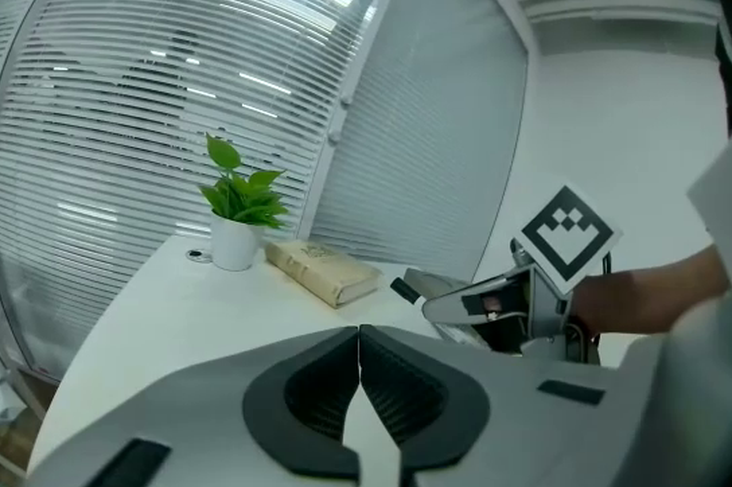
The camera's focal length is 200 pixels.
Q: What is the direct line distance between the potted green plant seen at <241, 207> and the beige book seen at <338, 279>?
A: around 22cm
